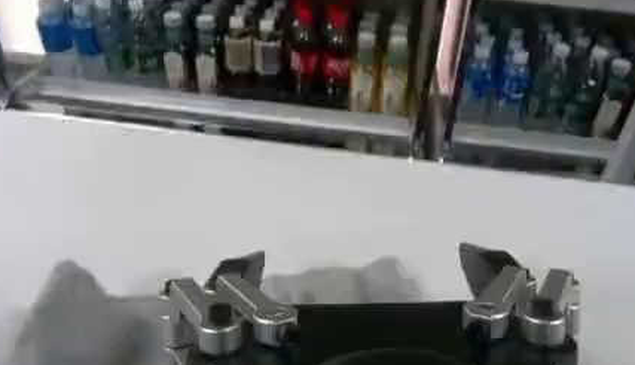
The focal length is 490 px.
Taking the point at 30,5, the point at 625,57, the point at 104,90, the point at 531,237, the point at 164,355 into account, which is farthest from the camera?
the point at 30,5

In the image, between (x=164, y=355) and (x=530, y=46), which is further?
(x=530, y=46)

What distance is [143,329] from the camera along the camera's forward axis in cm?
22.4

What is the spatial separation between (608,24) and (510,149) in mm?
402

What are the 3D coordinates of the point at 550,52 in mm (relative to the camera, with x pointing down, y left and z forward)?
(-274, -496, 995)

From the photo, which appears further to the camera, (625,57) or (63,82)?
(63,82)

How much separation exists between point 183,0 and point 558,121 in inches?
36.28

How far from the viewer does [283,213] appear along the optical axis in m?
0.285

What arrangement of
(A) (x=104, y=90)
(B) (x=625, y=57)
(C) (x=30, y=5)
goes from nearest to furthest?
(B) (x=625, y=57) → (A) (x=104, y=90) → (C) (x=30, y=5)

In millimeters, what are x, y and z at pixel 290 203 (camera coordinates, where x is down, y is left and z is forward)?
(12, 15, 292)

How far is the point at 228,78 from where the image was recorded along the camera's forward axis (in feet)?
3.808

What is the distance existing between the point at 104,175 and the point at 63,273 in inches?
3.01

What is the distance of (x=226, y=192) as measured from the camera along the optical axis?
29.7cm

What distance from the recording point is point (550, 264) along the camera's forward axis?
25.9 cm

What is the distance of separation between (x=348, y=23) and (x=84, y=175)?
33.85 inches

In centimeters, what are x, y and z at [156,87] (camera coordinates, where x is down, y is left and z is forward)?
(-22.8, 38.1, 119.1)

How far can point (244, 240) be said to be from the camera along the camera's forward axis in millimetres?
267

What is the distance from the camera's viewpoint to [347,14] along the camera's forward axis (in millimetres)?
1056

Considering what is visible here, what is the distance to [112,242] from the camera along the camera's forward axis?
26.4cm

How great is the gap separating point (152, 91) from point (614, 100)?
41.30 inches

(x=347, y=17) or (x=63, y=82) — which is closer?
(x=347, y=17)

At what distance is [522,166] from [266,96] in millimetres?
612

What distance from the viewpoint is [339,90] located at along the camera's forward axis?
1.124 m
